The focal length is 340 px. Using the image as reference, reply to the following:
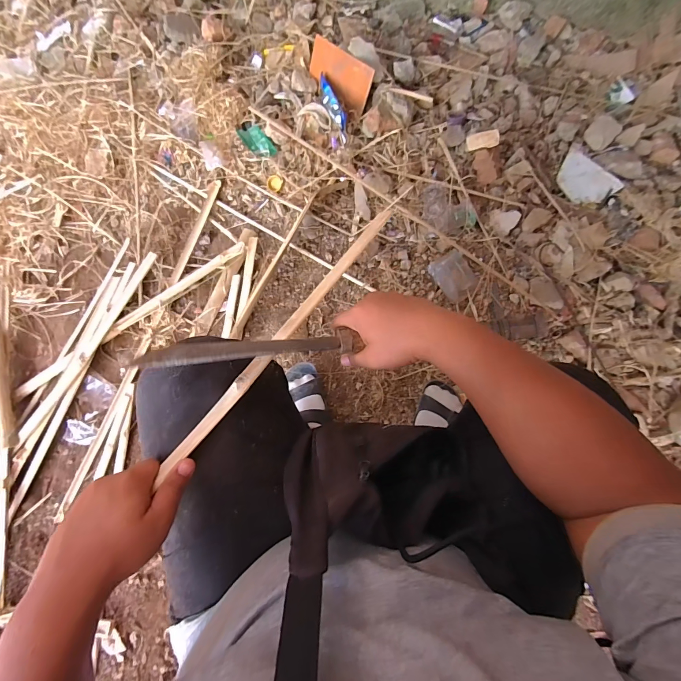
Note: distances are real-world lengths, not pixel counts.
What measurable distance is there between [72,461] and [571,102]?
1600 mm

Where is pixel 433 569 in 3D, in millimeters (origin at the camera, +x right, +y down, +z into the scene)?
(84, 207, 310)

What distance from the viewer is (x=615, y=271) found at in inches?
32.99

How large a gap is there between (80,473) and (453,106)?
1346 mm

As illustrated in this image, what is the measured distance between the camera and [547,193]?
90.1 cm

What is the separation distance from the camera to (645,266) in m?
0.846

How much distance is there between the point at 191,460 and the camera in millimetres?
352

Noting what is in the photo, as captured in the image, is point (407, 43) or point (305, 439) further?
point (407, 43)

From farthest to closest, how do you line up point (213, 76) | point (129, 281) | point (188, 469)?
point (213, 76) → point (129, 281) → point (188, 469)

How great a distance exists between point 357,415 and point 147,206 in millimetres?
795

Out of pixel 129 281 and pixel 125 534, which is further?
pixel 129 281

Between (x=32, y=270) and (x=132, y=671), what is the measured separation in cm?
94.4

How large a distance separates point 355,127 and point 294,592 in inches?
40.85

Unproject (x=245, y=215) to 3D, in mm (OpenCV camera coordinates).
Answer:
(-255, -334, 920)

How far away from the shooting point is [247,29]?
1045 millimetres

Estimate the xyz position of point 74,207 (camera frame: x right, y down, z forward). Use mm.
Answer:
(-703, -351, 908)

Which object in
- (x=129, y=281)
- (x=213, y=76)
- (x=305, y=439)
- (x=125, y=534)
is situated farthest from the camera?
(x=213, y=76)

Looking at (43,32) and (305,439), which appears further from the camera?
(43,32)

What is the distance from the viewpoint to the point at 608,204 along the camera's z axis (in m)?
0.908

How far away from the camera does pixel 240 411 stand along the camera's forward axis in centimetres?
38.6

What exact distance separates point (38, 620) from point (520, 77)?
1.467 m

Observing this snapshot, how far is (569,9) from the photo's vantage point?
100.7 cm

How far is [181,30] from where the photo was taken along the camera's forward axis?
3.301 ft
